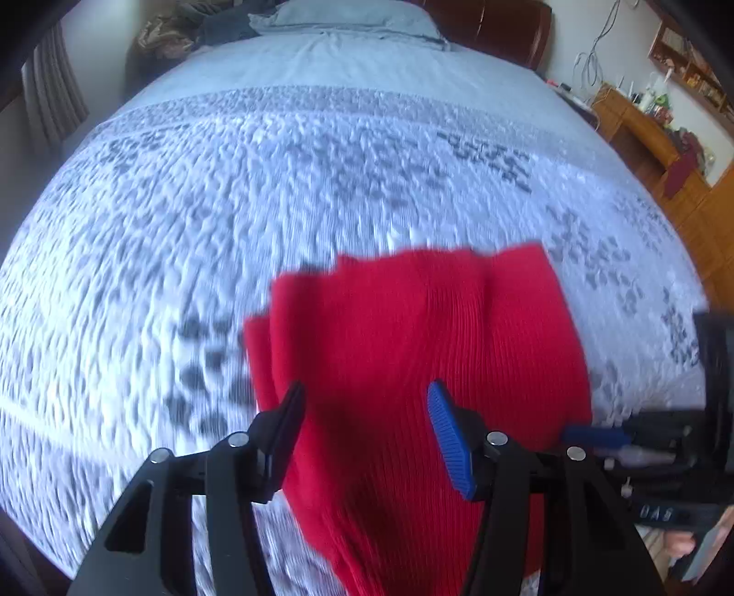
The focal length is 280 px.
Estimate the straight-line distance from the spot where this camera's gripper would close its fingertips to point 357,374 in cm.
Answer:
2.4

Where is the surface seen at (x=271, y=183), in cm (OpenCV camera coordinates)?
(-10.5, -14.4, 27.7)

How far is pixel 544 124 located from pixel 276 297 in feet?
2.73

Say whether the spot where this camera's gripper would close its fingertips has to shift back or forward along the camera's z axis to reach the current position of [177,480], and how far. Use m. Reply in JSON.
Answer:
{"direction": "back", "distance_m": 0.074}

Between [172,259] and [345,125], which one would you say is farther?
[345,125]

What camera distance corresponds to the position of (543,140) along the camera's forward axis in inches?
18.56

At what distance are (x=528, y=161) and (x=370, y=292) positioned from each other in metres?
0.46

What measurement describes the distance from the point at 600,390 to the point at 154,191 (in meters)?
0.55

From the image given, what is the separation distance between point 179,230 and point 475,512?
333 millimetres

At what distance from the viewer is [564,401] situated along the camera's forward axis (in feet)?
0.51

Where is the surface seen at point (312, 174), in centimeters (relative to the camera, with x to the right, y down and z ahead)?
(-6.2, -15.8, 29.3)

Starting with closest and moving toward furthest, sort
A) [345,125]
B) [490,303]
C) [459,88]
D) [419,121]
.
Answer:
1. [490,303]
2. [345,125]
3. [419,121]
4. [459,88]

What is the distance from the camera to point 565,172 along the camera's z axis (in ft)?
1.36

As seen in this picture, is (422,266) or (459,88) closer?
(422,266)

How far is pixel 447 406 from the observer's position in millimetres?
100

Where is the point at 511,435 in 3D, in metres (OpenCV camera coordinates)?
(0.089, 0.075, 0.145)

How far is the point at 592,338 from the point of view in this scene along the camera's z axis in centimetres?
23.9

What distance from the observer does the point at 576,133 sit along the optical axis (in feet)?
1.84

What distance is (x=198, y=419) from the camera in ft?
0.49

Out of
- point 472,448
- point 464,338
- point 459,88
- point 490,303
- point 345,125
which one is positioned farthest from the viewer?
point 459,88

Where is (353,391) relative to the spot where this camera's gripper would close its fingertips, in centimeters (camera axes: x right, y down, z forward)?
(-0.7, 0.8, 1.7)

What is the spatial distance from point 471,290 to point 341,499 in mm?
160

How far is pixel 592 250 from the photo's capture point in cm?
31.6

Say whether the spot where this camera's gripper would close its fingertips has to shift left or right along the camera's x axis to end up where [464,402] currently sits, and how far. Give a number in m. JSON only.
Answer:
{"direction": "right", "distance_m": 0.057}

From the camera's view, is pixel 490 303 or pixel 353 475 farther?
pixel 490 303

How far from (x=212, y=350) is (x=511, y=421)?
20.5 cm

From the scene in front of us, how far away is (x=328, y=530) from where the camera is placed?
0.357ft
